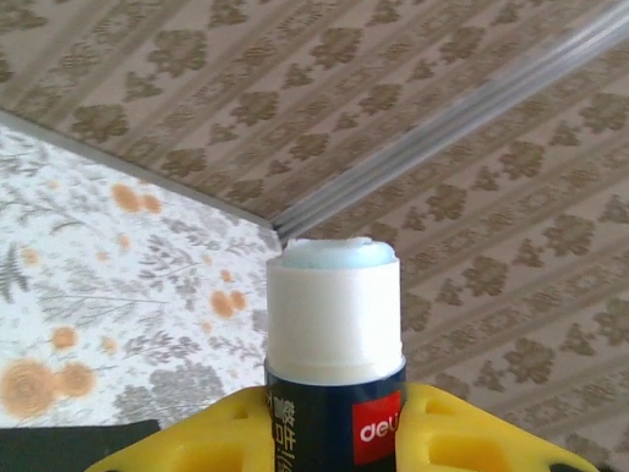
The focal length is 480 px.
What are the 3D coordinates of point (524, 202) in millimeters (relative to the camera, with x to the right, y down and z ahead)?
(330, -53, 739)

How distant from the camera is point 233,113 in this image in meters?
0.647

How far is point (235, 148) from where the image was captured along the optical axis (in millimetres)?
714

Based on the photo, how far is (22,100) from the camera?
1.700ft

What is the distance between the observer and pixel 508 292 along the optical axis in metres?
0.722

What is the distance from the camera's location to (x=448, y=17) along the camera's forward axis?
2.038 feet

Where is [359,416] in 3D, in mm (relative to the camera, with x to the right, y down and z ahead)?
(7, 28, 74)

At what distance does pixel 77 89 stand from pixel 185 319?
0.285 m

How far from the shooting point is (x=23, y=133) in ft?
1.661

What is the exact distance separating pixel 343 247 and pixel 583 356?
0.708 m

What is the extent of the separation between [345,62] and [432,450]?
625 millimetres

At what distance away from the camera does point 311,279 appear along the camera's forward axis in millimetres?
74

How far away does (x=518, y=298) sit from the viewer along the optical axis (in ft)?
2.341

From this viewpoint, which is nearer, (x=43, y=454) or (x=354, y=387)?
(x=354, y=387)

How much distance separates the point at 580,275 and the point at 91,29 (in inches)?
27.27

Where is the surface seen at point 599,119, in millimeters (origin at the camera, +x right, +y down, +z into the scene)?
(433, -178, 710)

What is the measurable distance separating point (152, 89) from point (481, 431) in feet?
1.892

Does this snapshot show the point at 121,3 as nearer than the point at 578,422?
Yes

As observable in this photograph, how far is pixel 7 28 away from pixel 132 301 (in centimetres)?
28.6

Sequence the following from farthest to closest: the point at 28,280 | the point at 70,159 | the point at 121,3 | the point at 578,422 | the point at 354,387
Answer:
the point at 578,422 → the point at 70,159 → the point at 121,3 → the point at 28,280 → the point at 354,387

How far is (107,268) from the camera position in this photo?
19.86 inches

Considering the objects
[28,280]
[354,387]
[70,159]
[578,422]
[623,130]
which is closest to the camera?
[354,387]
